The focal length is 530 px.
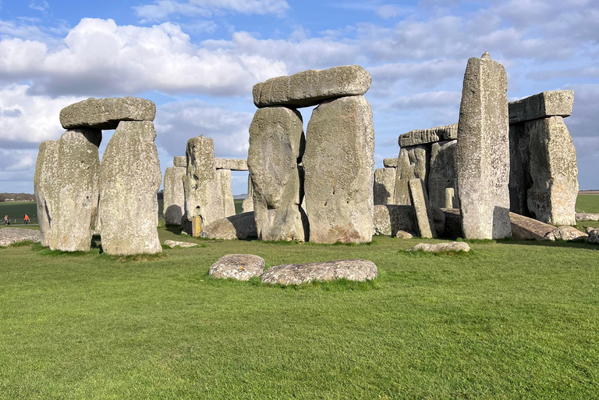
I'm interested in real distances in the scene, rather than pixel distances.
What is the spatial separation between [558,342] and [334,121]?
8.95 m

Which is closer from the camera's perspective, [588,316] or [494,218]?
[588,316]

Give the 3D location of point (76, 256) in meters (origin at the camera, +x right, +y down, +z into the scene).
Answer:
(-4.55, 1.15, 10.88)

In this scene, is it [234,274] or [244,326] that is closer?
[244,326]

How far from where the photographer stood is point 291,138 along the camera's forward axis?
13555 mm

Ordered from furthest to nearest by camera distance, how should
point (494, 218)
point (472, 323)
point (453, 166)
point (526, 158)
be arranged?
point (453, 166), point (526, 158), point (494, 218), point (472, 323)

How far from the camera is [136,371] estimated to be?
13.2 feet

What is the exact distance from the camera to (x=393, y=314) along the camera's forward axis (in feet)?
17.4

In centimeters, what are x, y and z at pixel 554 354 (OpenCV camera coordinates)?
(190, 115, 398)

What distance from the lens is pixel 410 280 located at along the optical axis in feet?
23.5

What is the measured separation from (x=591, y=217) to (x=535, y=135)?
384 centimetres

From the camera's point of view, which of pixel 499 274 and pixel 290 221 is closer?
pixel 499 274

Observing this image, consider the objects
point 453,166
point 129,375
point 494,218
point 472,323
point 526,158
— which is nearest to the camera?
point 129,375

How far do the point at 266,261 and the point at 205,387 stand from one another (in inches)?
225

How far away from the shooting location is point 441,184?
2181 cm

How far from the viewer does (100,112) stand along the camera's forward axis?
34.6 feet

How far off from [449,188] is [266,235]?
9991mm

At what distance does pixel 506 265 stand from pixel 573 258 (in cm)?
122

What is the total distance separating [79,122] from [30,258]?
2.91 m

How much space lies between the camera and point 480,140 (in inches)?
481

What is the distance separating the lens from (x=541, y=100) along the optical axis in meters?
15.6

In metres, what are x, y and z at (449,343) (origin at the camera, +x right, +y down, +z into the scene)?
(1.22, 1.16, 4.33)

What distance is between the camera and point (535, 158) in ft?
52.8
